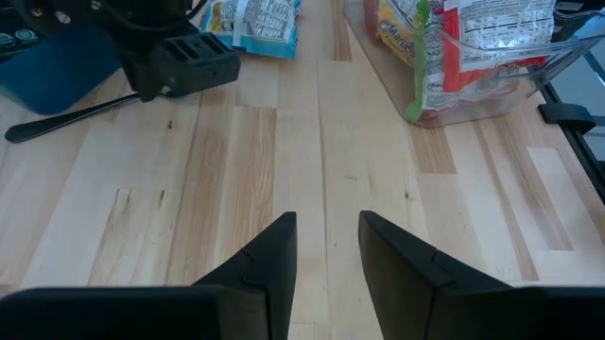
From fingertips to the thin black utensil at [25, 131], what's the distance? roughly 31.8 cm
